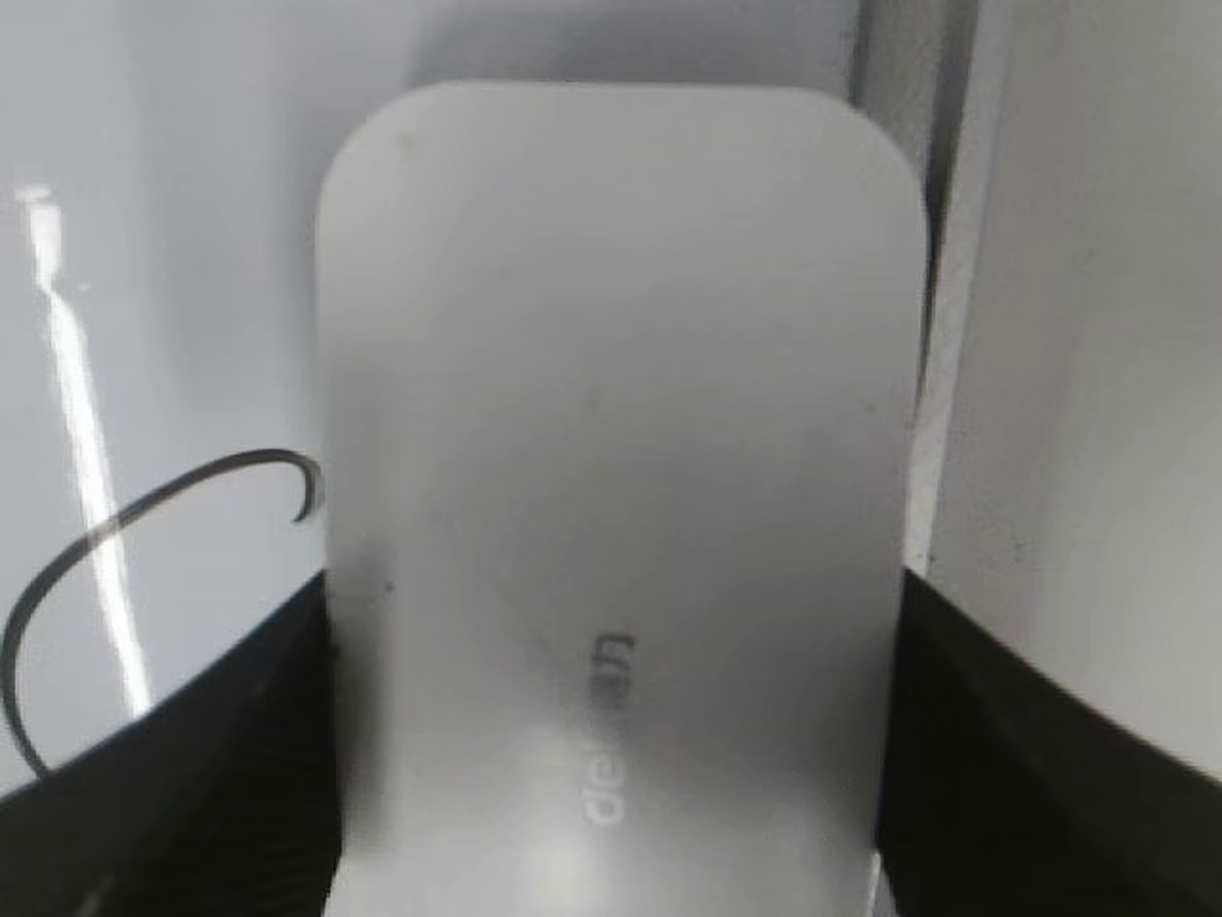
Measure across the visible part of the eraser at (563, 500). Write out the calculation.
Physical size ≈ 6.0 cm
Endpoints: (329, 500), (902, 500)
Size in pixels = 902 - 329 = 573 px
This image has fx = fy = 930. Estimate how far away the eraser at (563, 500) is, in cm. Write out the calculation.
Depth = focal length * physical size / size in pixels = 930 * 6.0 / 573 = 9.7 cm
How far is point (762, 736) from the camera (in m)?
0.10
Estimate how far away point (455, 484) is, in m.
0.10
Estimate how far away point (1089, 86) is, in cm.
12.4
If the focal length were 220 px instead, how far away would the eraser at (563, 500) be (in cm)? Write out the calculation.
Depth = focal length * physical size / size in pixels = 220 * 6.0 / 573 = 2.3 cm
